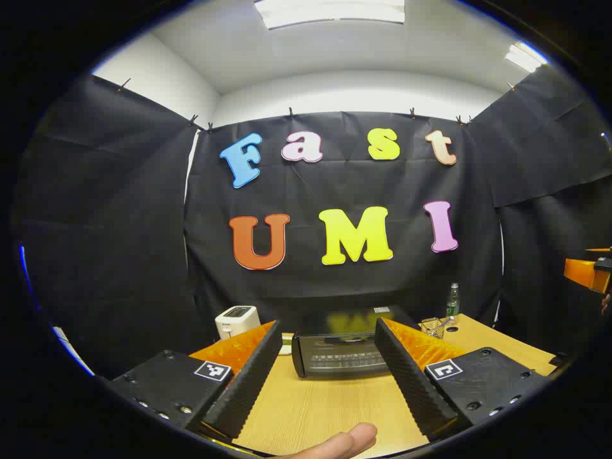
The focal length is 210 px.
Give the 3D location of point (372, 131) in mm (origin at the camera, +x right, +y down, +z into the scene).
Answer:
(366, -653, 1006)

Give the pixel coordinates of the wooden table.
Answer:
(320,408)

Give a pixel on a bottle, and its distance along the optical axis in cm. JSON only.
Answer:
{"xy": [452, 301], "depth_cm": 60.3}

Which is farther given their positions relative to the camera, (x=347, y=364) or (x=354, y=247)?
(x=354, y=247)

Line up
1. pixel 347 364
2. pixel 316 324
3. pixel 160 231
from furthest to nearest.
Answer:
pixel 160 231
pixel 316 324
pixel 347 364

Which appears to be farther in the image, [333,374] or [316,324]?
[316,324]

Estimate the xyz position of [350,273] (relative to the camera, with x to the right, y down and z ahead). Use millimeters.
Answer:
(203, 231, 895)

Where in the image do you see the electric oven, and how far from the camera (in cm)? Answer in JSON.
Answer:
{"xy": [340, 354], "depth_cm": 41.6}

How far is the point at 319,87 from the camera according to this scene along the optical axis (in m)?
1.297

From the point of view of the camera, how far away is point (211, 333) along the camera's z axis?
0.923 metres

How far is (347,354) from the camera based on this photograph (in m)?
0.413

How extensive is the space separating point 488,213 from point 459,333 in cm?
78.7

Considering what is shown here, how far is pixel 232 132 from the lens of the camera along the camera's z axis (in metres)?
1.067

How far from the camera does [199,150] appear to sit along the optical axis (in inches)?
40.73

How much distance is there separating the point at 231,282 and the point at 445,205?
3.882 feet

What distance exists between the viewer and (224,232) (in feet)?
3.244

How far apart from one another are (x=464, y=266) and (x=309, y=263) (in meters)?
0.805

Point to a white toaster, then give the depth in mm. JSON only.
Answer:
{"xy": [236, 320], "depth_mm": 618}

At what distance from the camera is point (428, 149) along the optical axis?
93.7cm

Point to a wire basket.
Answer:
(432, 326)

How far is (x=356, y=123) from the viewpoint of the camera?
101.7cm

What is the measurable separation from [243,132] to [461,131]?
1423 millimetres
